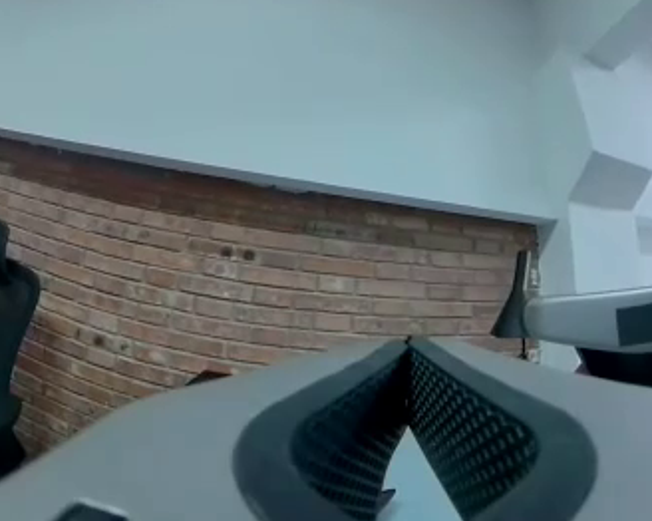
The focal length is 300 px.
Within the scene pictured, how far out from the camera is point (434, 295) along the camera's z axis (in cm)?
96.9

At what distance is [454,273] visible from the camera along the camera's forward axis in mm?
978

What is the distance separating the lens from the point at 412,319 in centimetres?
96.1

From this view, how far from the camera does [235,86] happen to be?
0.87 metres

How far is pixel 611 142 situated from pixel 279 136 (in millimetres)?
1153

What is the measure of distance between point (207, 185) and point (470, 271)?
0.94 m

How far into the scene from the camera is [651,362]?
0.337ft

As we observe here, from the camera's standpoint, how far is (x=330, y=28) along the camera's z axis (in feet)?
3.00

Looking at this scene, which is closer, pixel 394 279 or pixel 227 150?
pixel 227 150

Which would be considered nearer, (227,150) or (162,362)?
(227,150)

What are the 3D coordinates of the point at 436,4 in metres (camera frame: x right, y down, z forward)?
(0.436, -1.131, 0.958)

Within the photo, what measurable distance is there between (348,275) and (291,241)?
0.21 meters

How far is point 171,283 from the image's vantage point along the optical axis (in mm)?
948

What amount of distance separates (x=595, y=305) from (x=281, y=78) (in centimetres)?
102.7

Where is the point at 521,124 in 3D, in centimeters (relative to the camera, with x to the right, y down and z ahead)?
(75.2, -51.7, 91.3)

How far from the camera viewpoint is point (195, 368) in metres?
0.93

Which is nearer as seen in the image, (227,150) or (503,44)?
(227,150)

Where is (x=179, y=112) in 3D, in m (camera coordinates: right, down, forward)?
(-0.477, -0.431, 0.858)

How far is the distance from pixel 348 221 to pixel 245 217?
1.089ft

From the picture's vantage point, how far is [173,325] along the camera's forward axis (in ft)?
3.07

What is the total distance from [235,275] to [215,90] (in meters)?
0.58
